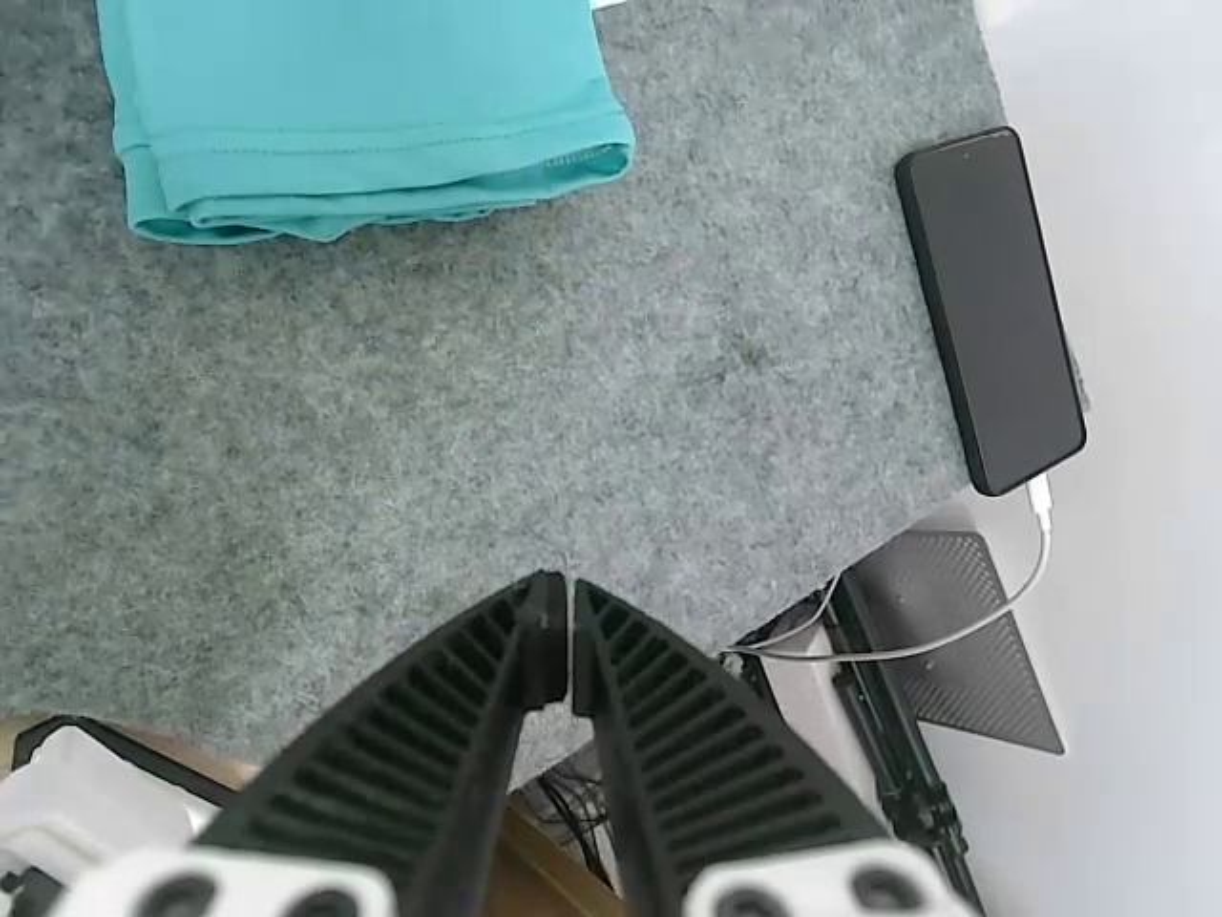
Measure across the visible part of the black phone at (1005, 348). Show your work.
Physical span ≈ 16.6 cm
Edges: (953, 141), (1037, 475)
Span in the image = √((1037 - 953)² + (475 - 141)²) = 344 px
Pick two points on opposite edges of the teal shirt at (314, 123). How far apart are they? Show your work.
Physical span ≈ 14.5 cm
Edges: (113, 123), (631, 123)
Span in the image = 631 - 113 = 518 px
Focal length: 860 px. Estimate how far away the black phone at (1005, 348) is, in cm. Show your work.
Distance = focal length · physical span / span in the image = 860 · 16.6 / 344 = 41.5 cm
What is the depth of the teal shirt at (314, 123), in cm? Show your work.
Distance = focal length · physical span / span in the image = 860 · 14.5 / 518 = 24.1 cm
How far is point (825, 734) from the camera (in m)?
1.158
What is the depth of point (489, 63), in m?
0.261
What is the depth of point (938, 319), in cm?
39.9
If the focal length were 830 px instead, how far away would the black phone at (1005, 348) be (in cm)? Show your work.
Distance = focal length · physical span / span in the image = 830 · 16.6 / 344 = 40.1 cm
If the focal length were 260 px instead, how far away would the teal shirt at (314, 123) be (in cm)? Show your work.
Distance = focal length · physical span / span in the image = 260 · 14.5 / 518 = 7.3 cm
